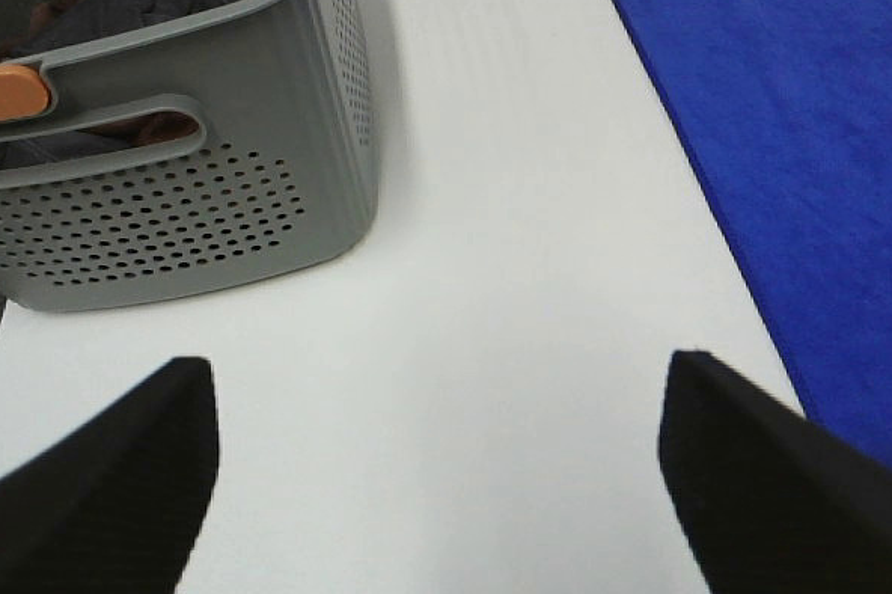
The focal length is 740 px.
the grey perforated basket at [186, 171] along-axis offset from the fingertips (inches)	9.8
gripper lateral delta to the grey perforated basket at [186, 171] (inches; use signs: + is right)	-4.7
